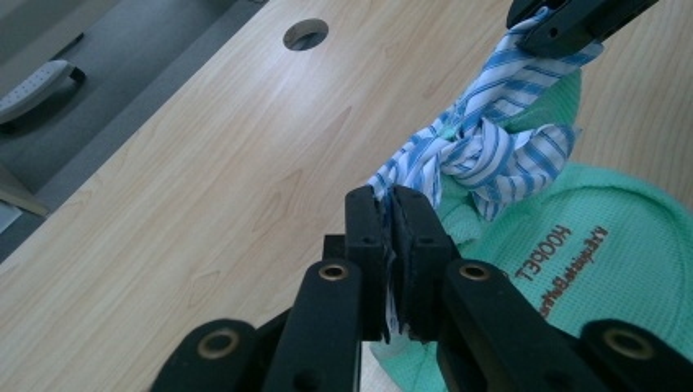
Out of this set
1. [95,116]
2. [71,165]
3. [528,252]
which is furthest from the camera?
[95,116]

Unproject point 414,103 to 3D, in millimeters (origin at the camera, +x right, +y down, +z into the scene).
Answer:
(56, -76, 292)

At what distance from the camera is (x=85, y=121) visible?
1266 millimetres

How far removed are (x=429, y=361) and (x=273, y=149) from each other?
201 mm

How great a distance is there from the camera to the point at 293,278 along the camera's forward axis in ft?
0.800

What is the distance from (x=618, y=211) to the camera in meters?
0.213

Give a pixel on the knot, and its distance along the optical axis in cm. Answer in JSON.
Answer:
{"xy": [482, 151], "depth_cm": 11.8}

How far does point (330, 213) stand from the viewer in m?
0.262

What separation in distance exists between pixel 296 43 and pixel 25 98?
4.652 feet

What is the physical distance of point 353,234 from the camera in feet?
0.266

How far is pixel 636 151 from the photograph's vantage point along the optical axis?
0.232 m

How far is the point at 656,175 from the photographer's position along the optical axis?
0.221 metres

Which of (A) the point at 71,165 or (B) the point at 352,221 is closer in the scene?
(B) the point at 352,221

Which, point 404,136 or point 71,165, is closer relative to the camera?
point 404,136

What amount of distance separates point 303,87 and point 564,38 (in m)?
0.244

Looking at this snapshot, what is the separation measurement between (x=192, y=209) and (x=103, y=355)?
0.118 metres

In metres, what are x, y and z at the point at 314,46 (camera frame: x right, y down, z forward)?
(-0.032, -0.150, 0.353)

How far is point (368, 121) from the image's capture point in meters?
0.294
